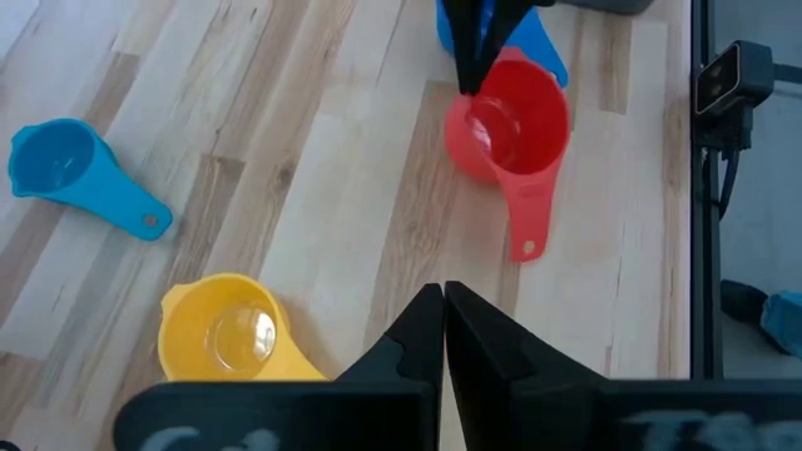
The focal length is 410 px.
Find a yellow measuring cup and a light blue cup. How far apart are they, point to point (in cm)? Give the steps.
Yellow measuring cup: pixel (227, 342), depth: about 29.3 cm
Light blue cup: pixel (65, 171), depth: about 33.6 cm
Difference in the image plane: about 20.3 cm
Depth difference = 33.6 - 29.3 = 4.3 cm
Straight-line distance = sqrt(difference in the image plane^2 + depth difference^2) = sqrt(20.3^2 + 4.3^2) = 20.8 cm
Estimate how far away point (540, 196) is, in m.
0.270
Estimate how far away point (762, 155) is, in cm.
123.4
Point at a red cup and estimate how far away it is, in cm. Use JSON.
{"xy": [508, 124], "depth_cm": 30.6}
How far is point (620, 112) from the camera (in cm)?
35.2
